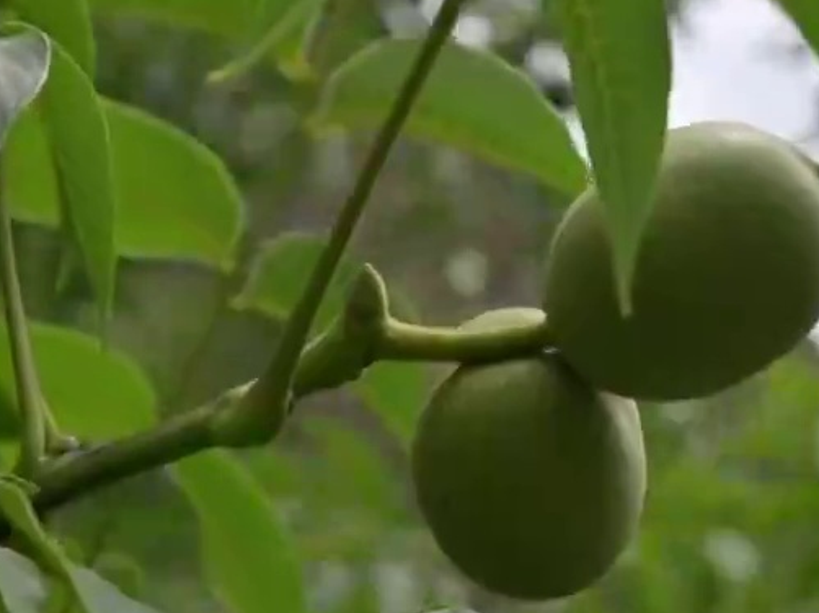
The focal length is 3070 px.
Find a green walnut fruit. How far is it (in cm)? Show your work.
Pixel: (529, 471)
Edge pixels: (475, 318), (571, 594)
Span in pixels = √((571 − 475)² + (594 − 318)²) = 292 px
Physical span ≈ 5.2 cm
Distance from the camera = focal length × physical span / span in pixels = 3070 × 5.2 / 292 = 54.7 cm
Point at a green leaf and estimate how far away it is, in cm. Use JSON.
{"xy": [609, 48], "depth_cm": 47.8}
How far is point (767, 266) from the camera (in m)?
0.515
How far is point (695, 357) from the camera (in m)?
0.519
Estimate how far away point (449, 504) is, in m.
0.553
